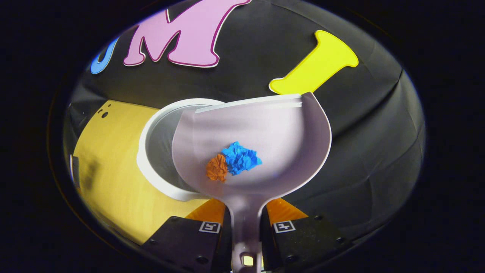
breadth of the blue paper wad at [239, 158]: 1.6 inches
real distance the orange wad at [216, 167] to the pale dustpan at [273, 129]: 3.9 inches
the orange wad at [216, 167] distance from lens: 6.4 inches
